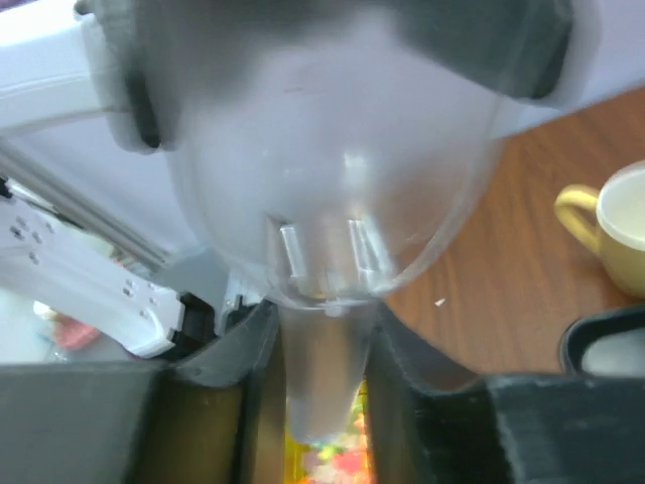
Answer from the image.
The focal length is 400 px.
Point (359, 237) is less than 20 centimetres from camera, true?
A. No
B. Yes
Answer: B. Yes
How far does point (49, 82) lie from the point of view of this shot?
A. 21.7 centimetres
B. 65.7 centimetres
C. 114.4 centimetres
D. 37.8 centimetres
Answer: A. 21.7 centimetres
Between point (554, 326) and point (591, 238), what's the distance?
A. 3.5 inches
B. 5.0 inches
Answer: A. 3.5 inches
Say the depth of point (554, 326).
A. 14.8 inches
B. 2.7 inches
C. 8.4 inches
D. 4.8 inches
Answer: A. 14.8 inches
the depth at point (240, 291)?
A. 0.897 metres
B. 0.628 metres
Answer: B. 0.628 metres
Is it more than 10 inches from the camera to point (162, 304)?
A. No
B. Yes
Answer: B. Yes
